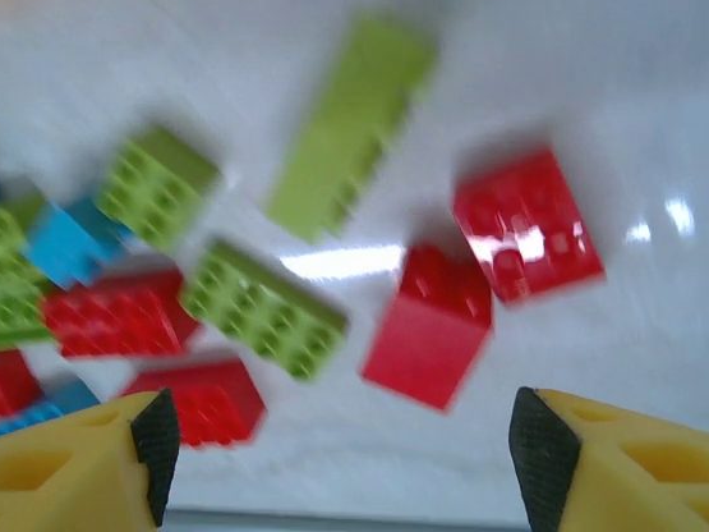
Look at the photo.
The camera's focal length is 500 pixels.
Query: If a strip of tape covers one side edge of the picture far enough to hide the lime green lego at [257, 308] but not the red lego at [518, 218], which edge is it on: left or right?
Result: left
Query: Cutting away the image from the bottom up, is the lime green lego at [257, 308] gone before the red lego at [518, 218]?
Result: yes
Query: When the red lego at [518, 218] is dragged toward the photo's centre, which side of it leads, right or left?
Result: left
